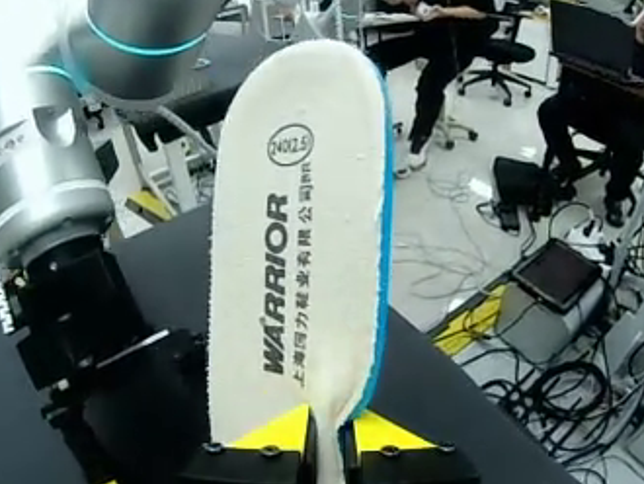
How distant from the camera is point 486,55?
290.6cm

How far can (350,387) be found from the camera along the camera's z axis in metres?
0.11

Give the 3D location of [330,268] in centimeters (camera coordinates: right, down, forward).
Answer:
(0.2, 0.7, 11.2)

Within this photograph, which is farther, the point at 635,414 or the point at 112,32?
the point at 635,414

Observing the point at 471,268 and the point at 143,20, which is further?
the point at 471,268

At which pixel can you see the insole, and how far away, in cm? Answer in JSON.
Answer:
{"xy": [301, 229], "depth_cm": 11.9}

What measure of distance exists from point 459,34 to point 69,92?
2.17 metres

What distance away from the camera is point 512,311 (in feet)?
3.39

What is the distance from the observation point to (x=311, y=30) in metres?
1.66

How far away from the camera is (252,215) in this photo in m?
0.13

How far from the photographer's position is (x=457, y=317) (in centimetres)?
133.5

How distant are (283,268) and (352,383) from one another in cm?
3.9

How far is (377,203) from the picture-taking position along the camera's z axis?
0.11 metres

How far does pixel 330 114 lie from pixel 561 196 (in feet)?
7.05

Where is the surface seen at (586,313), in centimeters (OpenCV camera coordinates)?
(71.6, 18.7, 94.2)

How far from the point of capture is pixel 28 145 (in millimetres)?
208

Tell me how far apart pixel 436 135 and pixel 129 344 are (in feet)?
8.21

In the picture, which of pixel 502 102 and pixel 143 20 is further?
pixel 502 102
